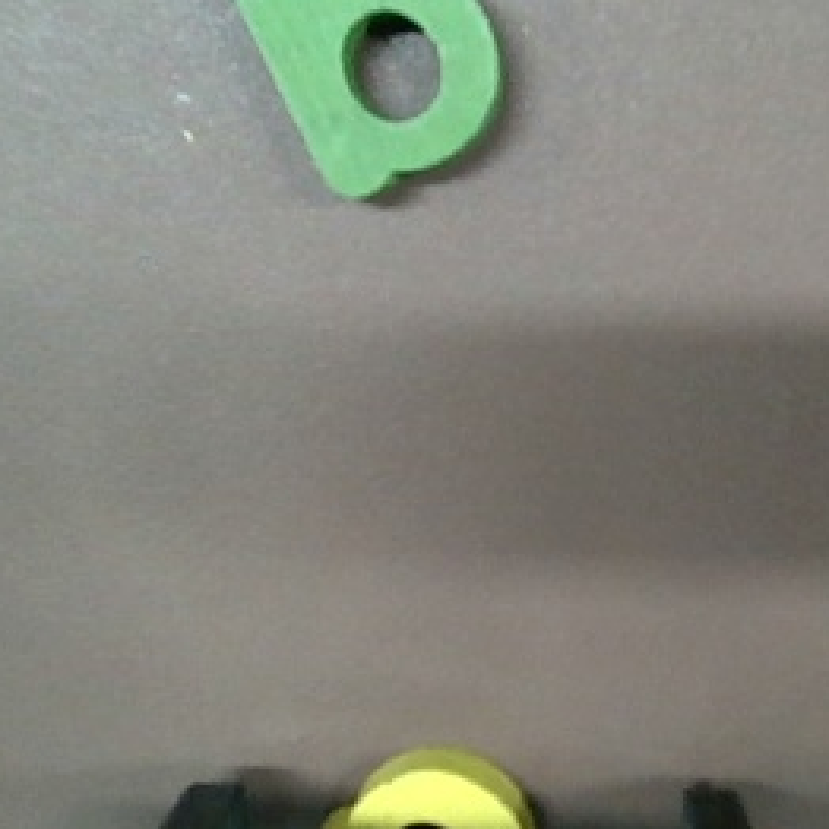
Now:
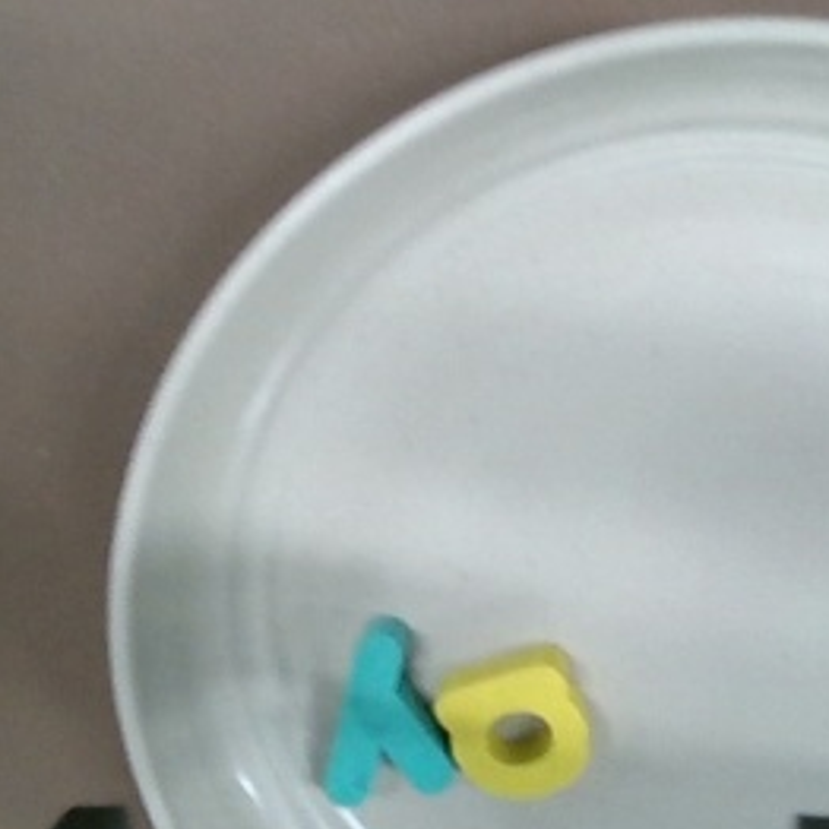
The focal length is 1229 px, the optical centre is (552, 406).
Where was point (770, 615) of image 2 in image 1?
out of view
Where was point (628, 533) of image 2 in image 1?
out of view
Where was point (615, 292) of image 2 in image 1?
out of view
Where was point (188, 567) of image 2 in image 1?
out of view
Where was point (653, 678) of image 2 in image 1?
out of view
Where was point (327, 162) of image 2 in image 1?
out of view
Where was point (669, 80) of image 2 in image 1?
out of view
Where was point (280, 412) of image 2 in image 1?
out of view
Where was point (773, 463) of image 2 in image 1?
out of view
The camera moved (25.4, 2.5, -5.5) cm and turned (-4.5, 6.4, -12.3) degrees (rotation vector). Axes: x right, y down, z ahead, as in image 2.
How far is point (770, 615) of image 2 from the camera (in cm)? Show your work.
Match in image 1: out of view, so can't triangulate
Depth by eye ~ 21.8 cm
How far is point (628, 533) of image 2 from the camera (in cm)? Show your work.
Match in image 1: out of view, so can't triangulate
Depth by eye ~ 21.4 cm
